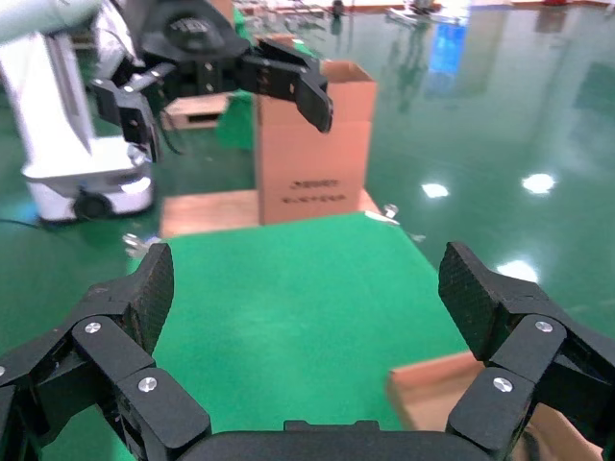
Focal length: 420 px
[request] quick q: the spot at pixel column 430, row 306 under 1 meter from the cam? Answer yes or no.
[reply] Yes
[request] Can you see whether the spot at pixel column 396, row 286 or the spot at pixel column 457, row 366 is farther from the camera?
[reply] The spot at pixel column 396, row 286
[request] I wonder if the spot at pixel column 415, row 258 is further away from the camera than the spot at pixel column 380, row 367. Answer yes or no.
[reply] Yes
